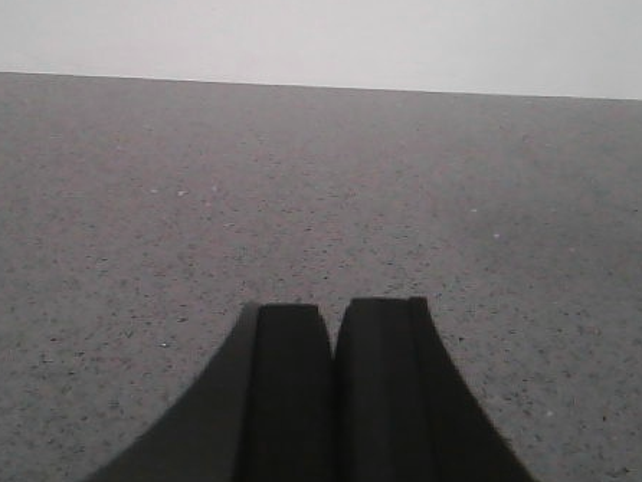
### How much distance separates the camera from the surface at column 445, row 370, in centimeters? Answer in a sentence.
From the viewpoint of this photo, the surface at column 445, row 370 is 9.7 centimeters away.

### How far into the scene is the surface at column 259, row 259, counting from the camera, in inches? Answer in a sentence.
From the lens, the surface at column 259, row 259 is about 14.9 inches away.

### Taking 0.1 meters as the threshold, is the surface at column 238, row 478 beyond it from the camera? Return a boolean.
False

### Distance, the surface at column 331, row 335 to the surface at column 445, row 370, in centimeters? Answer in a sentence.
From the surface at column 331, row 335 to the surface at column 445, row 370 it is 22.6 centimeters.

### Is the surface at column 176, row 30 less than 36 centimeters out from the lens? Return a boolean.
False

